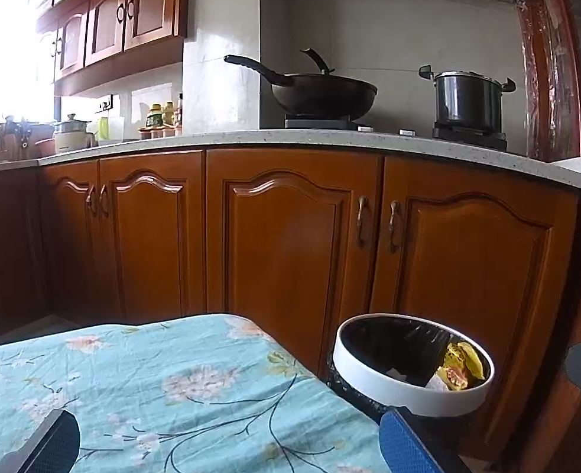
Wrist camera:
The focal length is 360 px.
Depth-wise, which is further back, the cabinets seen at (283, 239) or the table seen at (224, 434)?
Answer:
The cabinets
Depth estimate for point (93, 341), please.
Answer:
0.410 m
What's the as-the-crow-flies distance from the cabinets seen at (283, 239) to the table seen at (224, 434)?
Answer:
0.631 m
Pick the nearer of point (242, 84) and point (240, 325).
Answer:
Point (240, 325)
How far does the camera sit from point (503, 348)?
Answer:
0.705 m
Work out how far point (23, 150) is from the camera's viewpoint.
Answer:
1.453 m
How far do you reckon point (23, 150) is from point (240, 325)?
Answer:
1.678 m
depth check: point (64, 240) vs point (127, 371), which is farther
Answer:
Point (64, 240)
